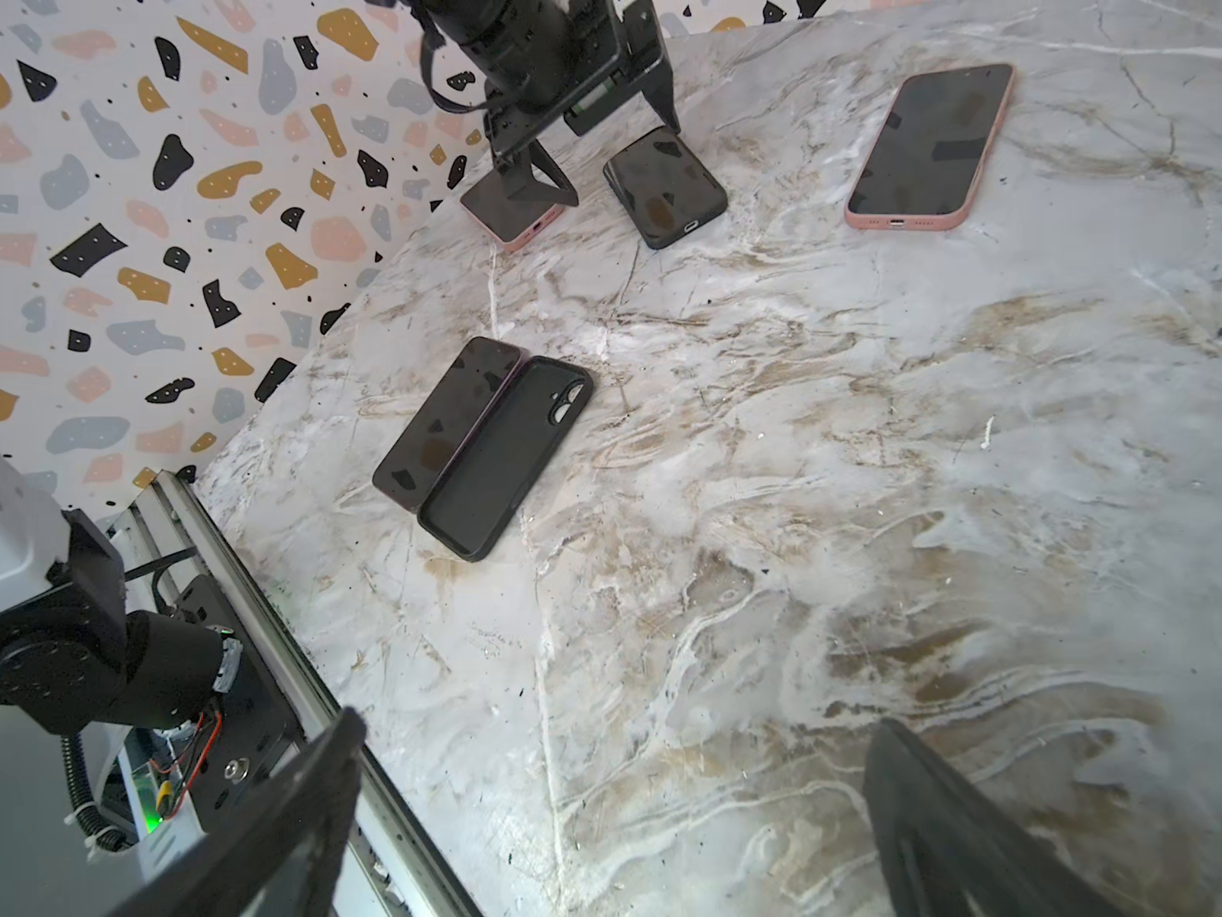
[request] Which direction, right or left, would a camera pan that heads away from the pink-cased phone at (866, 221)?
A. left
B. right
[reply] A.
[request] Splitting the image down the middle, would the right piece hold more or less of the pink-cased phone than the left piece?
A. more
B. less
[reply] A.
